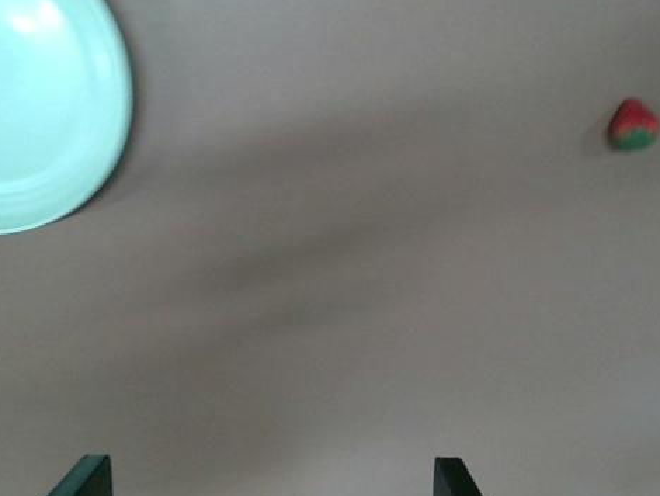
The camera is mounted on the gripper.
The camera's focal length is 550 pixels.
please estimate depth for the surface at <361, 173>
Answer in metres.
0.403 metres.

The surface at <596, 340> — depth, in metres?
0.484 metres.

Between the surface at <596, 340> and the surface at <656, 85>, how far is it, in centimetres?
21.5 centimetres.

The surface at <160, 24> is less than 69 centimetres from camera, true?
Yes.

